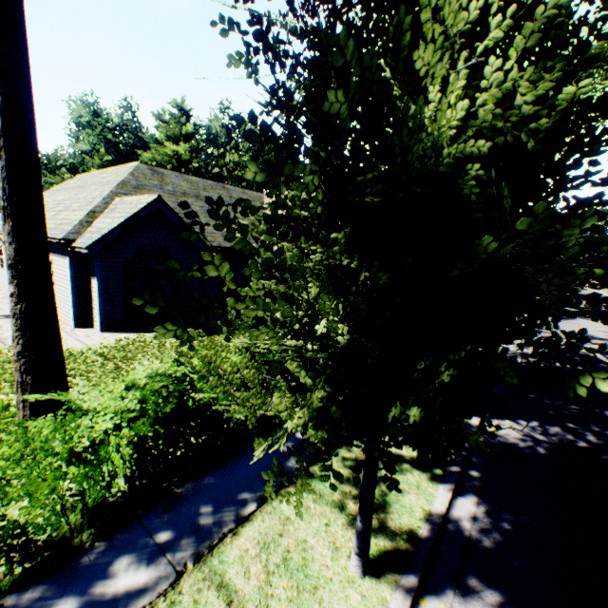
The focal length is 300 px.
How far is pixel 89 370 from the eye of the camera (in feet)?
27.3

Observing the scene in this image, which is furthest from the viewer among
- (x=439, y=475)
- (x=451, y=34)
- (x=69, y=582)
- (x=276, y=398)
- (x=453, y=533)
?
(x=439, y=475)

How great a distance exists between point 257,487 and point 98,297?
1014 cm

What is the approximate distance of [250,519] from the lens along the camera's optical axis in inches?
165

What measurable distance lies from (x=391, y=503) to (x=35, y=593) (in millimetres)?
4371

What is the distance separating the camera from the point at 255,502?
14.7 feet

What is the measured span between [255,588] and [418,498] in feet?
8.91

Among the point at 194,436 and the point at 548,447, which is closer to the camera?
the point at 194,436

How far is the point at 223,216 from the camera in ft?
5.24

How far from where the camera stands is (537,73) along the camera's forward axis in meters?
1.20

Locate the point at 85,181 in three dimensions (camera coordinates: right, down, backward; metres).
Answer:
(-14.12, -7.87, -19.61)

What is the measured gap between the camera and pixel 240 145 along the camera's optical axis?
66.8 meters

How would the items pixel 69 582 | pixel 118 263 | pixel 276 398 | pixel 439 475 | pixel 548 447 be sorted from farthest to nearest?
pixel 118 263
pixel 548 447
pixel 439 475
pixel 69 582
pixel 276 398

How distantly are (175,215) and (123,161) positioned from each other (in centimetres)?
6031

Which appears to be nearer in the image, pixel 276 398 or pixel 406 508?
pixel 276 398

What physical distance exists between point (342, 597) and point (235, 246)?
13.0 feet

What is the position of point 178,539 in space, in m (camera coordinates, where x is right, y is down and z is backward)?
(-1.59, 2.97, -3.84)

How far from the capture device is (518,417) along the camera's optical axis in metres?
7.64

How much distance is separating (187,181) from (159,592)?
65.8ft

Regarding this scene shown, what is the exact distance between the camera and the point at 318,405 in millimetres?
2314

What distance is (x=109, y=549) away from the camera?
366cm

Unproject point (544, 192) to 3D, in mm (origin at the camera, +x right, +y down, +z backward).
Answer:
(1563, -724, -1973)

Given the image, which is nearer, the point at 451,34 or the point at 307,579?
the point at 451,34
